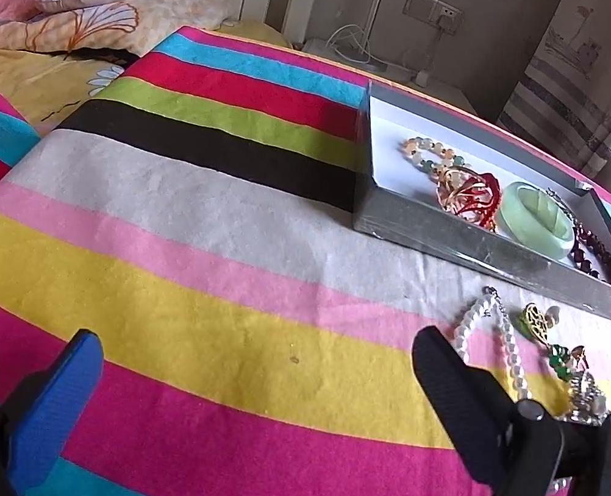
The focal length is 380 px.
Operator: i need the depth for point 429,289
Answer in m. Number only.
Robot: 0.199
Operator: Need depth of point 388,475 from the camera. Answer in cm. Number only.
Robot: 12.5
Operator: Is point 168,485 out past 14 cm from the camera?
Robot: No
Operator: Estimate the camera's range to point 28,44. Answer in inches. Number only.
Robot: 23.2
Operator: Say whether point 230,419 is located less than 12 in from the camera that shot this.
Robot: Yes
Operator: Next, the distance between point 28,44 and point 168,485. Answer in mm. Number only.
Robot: 928
